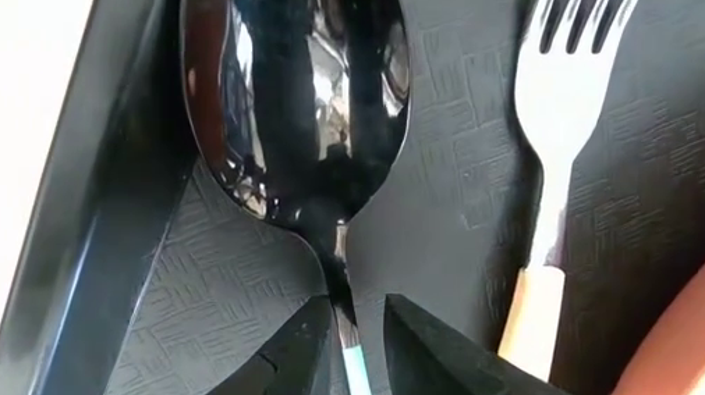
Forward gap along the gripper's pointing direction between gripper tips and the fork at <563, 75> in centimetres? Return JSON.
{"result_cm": 1.5}
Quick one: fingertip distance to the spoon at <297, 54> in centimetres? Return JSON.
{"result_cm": 6.1}
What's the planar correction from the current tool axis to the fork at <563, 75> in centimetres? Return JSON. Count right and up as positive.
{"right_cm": 4.9, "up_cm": 5.6}
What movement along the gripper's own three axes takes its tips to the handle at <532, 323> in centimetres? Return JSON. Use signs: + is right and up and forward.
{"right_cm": 4.8, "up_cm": -0.5, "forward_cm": 0.6}
